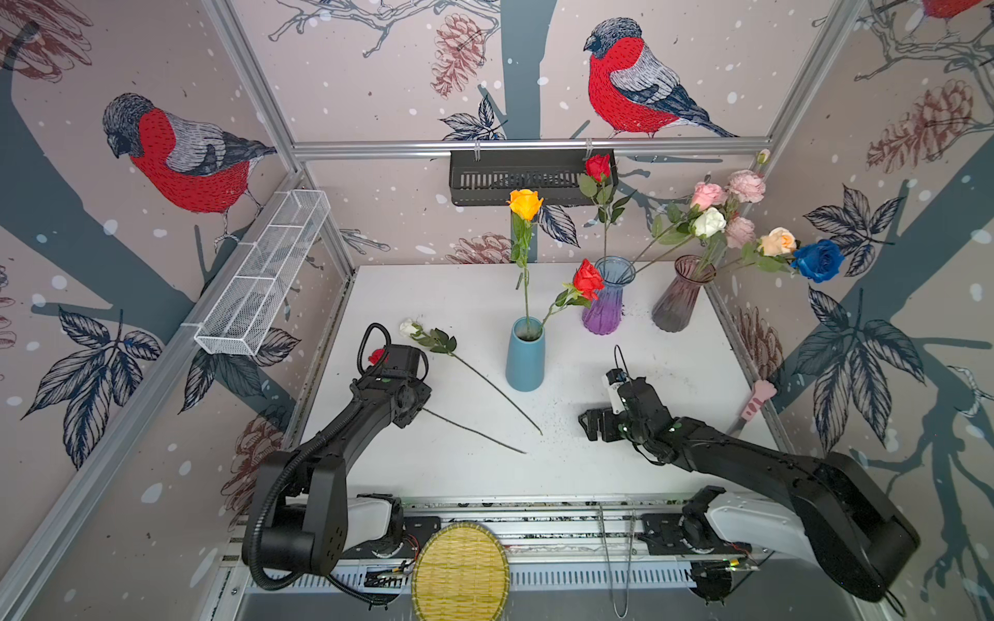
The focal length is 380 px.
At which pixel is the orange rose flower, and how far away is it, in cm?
(523, 204), 73.3 cm
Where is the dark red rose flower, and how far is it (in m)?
(596, 182), 0.868 m
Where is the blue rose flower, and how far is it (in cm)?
(819, 261), 64.2 cm
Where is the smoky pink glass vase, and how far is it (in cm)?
(673, 307), 101.4 cm
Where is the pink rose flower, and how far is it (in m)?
(705, 196), 0.775 m
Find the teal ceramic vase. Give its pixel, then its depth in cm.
(525, 359), 85.3 cm
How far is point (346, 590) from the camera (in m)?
0.681
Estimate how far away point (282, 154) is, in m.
0.949
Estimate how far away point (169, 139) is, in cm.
64.9
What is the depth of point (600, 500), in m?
0.812
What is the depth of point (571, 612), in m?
0.669
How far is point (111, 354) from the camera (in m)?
0.546
